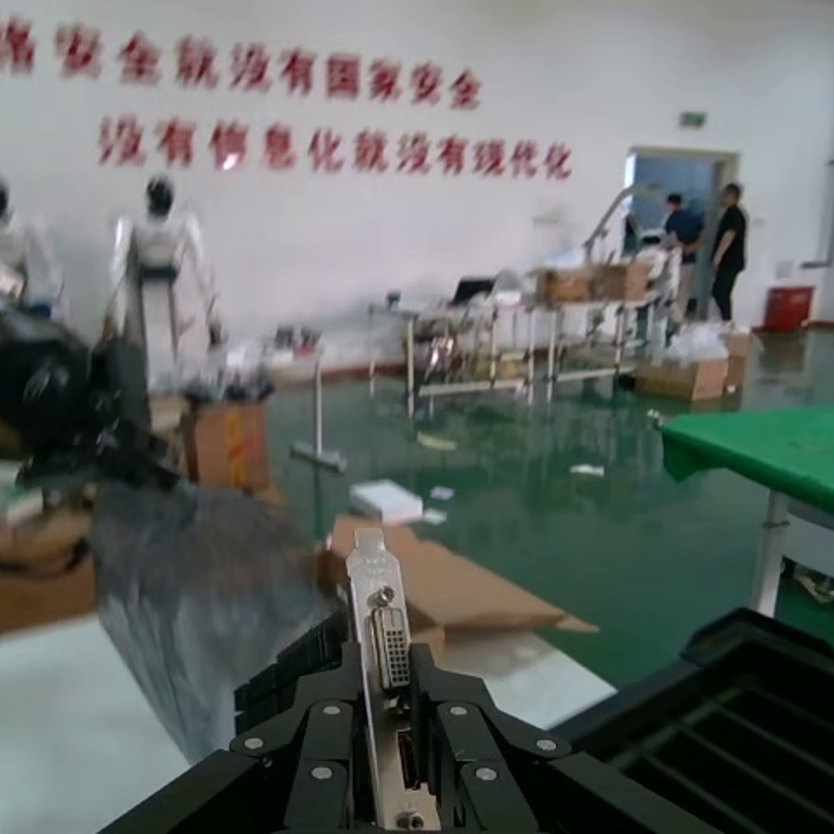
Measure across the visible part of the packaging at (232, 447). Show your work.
Physical size ≈ 25.7 cm
Opposite edges: (184, 450), (266, 445)
Apparent size = √((266 - 184)² + (450 - 445)²) = 82 px
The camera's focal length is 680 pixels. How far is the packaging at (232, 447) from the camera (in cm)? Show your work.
Depth = focal length × physical size / apparent size = 680 × 25.7 / 82 = 213.1 cm
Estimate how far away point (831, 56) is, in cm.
617.4
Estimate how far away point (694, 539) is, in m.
2.57
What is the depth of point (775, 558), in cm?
164.2
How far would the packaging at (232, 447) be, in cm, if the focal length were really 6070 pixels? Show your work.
Depth = focal length × physical size / apparent size = 6070 × 25.7 / 82 = 1902.4 cm
